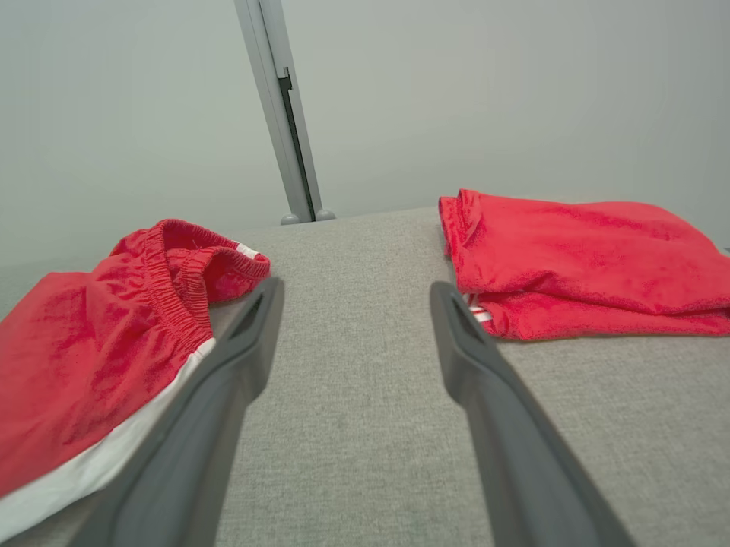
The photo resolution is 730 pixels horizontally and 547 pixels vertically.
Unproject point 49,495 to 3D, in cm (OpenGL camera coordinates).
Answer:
(-15.5, -11.0, -17.3)

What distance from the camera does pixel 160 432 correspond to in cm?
6.2

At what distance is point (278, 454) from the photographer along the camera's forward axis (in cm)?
20.0

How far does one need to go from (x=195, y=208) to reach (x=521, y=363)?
67.4 cm

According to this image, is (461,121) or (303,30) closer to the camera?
(303,30)

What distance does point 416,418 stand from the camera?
0.209 m

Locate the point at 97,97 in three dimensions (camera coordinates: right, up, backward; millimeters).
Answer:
(-452, 298, -601)

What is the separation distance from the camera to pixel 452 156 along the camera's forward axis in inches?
26.18

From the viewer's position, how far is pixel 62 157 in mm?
657

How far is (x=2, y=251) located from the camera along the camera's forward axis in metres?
0.767

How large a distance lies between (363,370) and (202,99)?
0.579 meters

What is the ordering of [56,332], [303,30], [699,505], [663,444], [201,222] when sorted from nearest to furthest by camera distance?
[699,505] → [663,444] → [56,332] → [303,30] → [201,222]

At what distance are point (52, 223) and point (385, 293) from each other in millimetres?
797

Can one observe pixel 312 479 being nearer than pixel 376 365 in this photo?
Yes

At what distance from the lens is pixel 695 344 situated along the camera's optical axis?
229mm

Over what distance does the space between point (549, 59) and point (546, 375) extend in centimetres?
56.2

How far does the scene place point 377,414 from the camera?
212 millimetres

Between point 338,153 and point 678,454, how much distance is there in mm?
609

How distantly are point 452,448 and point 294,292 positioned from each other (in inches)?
6.92

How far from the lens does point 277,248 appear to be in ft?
1.274

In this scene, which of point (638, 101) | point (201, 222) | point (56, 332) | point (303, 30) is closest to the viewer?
point (56, 332)

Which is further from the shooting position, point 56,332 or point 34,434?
point 56,332

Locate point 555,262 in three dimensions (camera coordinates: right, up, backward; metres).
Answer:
(0.135, 0.008, -0.263)
